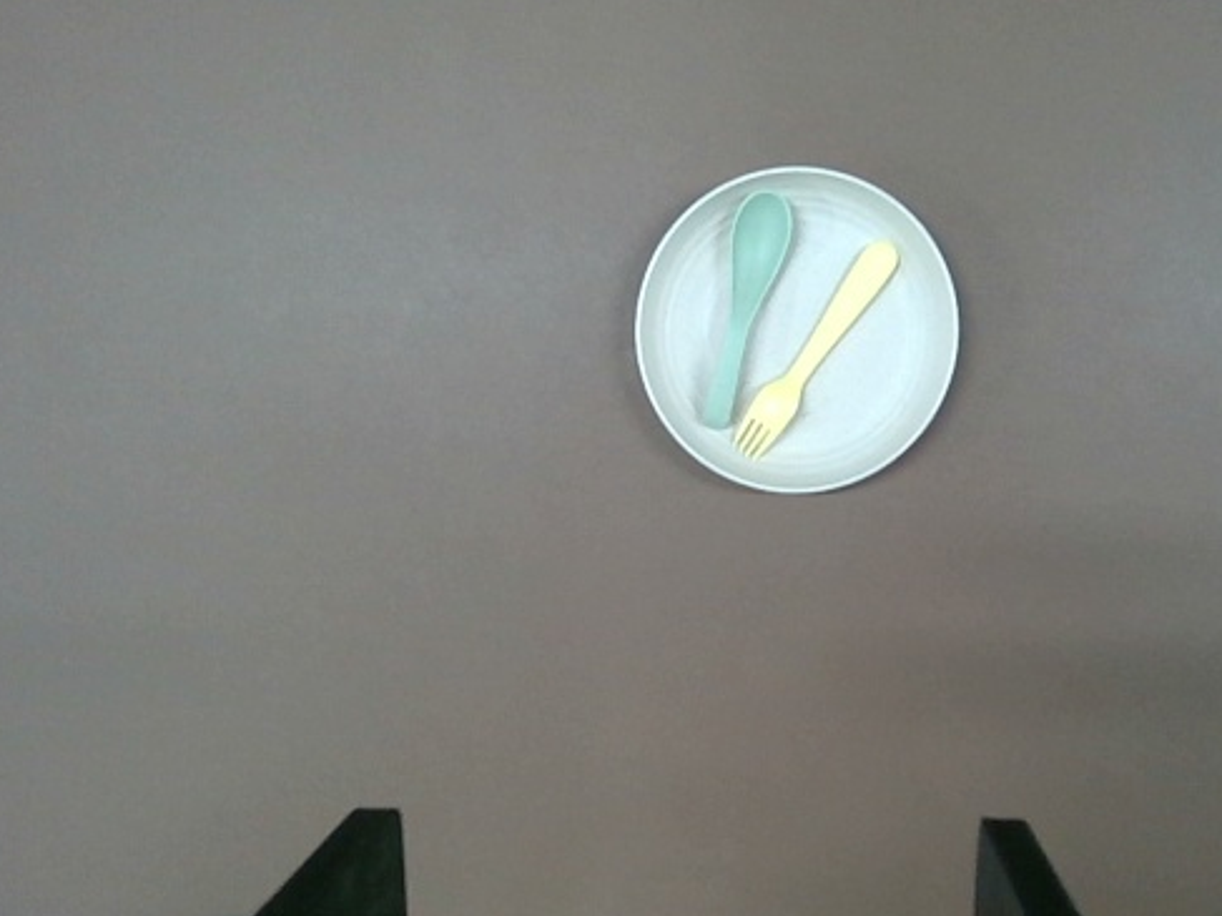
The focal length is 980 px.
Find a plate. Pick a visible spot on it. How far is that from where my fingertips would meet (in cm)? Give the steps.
Where the fingertips would meet: at (692, 872), depth ≈ 16.4 cm
Plate: at (876, 392), depth ≈ 62.3 cm
Forward = object depth − fingertip depth = 62.3 − 16.4 = 45.9 cm
Right of the fingertips ≈ 9.0 cm
Down from the fingertips ≈ -13.4 cm
Straight-line distance = √(forward² + right² + down²) = √(45.9² + 9.0² + (-13.4)²) = 48.7 cm
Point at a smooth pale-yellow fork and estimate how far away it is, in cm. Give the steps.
Position in the image: (776, 405)
Edges: (744, 450), (888, 242)
Size in the image = √((888 − 744)² + (450 − 242)²) = 253 px
True size ≈ 15.8 cm
Distance from the camera = focal length × true size / size in the image = 980 × 15.8 / 253 = 61.2 cm
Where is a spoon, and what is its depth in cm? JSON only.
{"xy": [764, 224], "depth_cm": 59.8}
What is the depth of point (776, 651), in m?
0.648
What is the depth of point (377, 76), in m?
0.605
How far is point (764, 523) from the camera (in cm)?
63.9
